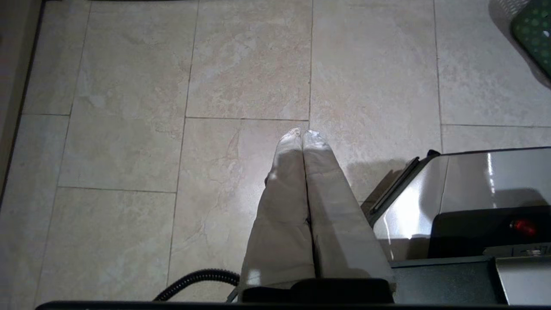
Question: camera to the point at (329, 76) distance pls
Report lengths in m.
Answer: ~0.773 meters

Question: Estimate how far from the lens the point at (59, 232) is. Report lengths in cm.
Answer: ~75.0 centimeters

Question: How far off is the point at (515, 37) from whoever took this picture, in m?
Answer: ~0.746 meters

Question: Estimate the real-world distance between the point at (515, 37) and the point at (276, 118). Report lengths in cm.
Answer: ~67.7 centimeters

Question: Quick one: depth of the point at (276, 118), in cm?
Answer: ~76.2 centimeters

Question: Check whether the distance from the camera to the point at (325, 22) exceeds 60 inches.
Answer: No

